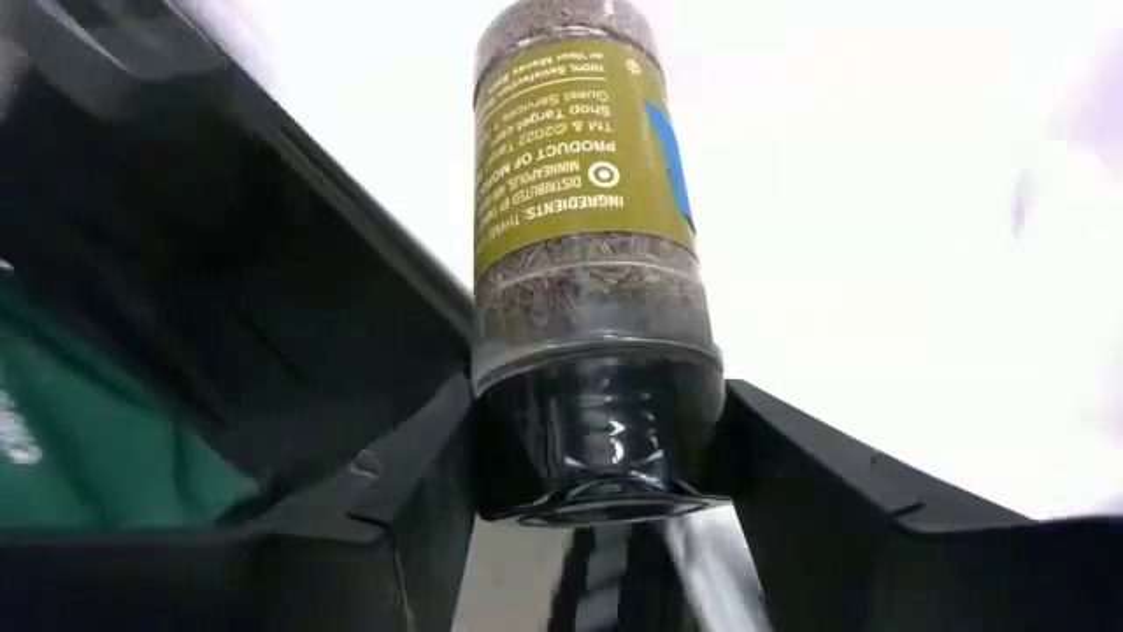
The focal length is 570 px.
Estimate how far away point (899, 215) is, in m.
0.198
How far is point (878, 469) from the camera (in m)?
0.070
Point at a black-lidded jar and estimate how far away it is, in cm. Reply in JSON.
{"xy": [599, 385], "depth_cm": 8.5}
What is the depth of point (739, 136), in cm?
19.8
